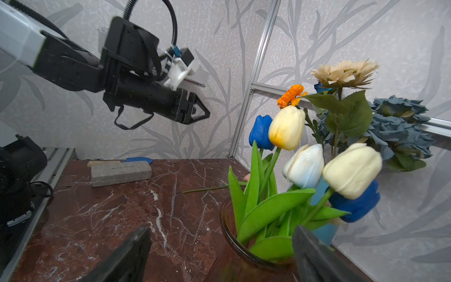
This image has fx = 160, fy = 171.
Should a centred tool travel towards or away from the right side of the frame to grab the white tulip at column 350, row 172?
towards

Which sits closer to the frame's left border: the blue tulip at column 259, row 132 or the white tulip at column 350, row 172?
the blue tulip

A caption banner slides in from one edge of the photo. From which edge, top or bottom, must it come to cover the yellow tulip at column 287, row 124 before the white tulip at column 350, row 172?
top

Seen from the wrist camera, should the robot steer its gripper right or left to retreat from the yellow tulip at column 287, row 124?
left

